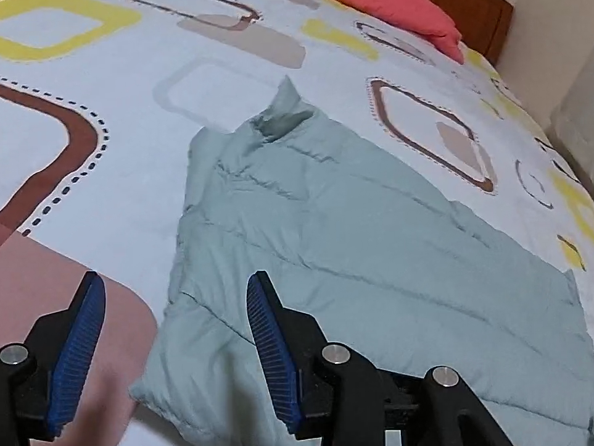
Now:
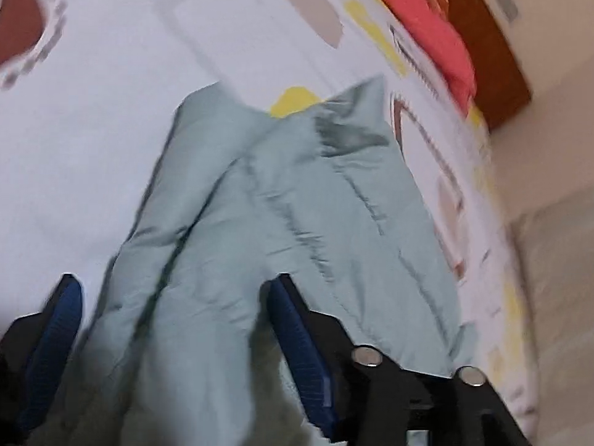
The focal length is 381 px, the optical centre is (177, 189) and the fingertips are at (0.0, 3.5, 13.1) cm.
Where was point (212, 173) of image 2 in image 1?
[207, 172]
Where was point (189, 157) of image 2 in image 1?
[198, 168]
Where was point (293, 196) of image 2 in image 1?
[250, 169]
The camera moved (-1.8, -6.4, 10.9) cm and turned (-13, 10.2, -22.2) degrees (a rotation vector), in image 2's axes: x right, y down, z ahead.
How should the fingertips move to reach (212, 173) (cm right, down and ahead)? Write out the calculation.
In image 1: (207, 172)
Lens distortion: small
With the camera's turn undone = (207, 172) rotated by (13, -10.2, 22.2) degrees = (162, 85)
Parallax in y = 85 - 173 = -88 px
Pixels from centre = 85 - 189 = -104 px
Depth = (focal length * move down - pixels from centre * move ahead) / parallax = (381 * (-6.4) - (-104) * 10.9) / (-88) = (-2438.4 - (-1133.6)) / (-88) = -1304.8 / (-88) = 14.8 cm
Right of the camera = (x - centre x) * depth / focal length = (212 - 177) * 14.8 / 381 = 1.4 cm
Down from the camera = (y - centre y) * depth / focal length = (173 - 189) * 14.8 / 381 = -0.6 cm
From the fingertips = (right, down, depth) - fingertips = (1.4, -0.6, 14.8) - (0.0, 3.5, 13.1) = (1.4, -4.1, 1.7) cm
If I closed now, would that point be between the fingertips? no
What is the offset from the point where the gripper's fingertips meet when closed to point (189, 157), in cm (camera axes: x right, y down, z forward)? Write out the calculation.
In image 1: (198, 168)
Lens distortion: small
With the camera's turn undone = (198, 168) rotated by (13, -10.2, 22.2) degrees = (155, 77)
Parallax in y = 77 - 157 = -80 px
Pixels from centre = 77 - 189 = -112 px
Depth = (focal length * move down - pixels from centre * move ahead) / parallax = (381 * (-6.4) - (-112) * 10.9) / (-80) = (-2438.4 - (-1220.8)) / (-80) = -1217.6 / (-80) = 15.2 cm
Right of the camera = (x - centre x) * depth / focal length = (189 - 177) * 15.2 / 381 = 0.5 cm
Down from the camera = (y - centre y) * depth / focal length = (157 - 189) * 15.2 / 381 = -1.3 cm
From the fingertips = (right, down, depth) - fingertips = (0.5, -1.3, 15.2) - (0.0, 3.5, 13.1) = (0.5, -4.8, 2.1) cm
If I closed now, would that point be between the fingertips? no
